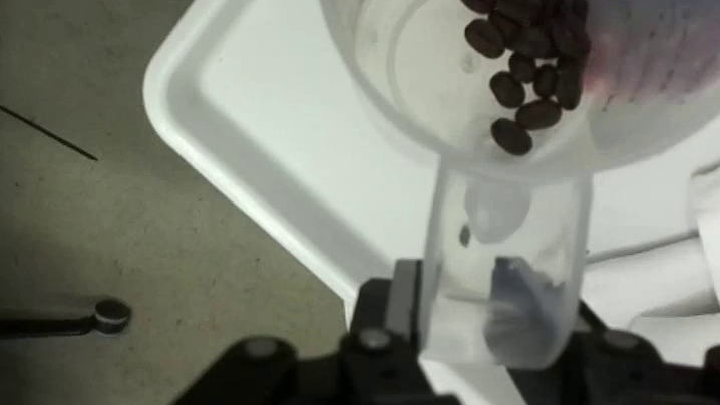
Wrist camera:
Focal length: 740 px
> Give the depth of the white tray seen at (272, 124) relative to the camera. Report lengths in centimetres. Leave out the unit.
38.3
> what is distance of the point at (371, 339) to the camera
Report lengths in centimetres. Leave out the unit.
12.6
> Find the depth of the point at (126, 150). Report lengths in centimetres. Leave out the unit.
121.4
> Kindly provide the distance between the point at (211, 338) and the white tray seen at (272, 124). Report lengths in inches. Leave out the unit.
38.9
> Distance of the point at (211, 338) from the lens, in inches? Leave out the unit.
51.3
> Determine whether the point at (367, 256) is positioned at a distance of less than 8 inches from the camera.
No.
